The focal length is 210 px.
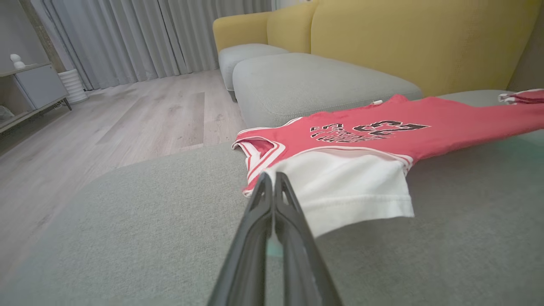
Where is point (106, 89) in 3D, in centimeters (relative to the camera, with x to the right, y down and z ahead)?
(-231.8, -102.0, 282.8)

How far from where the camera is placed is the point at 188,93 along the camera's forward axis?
7.163ft

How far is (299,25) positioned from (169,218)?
1764 millimetres

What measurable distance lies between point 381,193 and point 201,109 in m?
1.772

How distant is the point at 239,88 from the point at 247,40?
1728 millimetres

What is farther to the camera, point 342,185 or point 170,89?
point 170,89

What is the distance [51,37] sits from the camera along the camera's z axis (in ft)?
8.092

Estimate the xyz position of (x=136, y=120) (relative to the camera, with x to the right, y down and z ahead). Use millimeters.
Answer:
(-1099, -341, 1660)

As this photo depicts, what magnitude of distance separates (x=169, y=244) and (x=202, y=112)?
1.582 m

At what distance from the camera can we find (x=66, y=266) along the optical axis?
0.672 ft

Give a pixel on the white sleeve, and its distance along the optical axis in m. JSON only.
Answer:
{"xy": [352, 191], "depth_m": 0.150}

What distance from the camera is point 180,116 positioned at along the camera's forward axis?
1.631 meters

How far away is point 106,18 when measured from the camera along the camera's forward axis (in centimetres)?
262.8

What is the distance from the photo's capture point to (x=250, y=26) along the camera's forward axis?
2.386 meters

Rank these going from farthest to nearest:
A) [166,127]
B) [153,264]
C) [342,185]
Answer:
[166,127] > [153,264] > [342,185]

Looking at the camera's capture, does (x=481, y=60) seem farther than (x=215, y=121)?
No

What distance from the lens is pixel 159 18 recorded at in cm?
279.1

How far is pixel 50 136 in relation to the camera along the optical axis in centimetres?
156.5
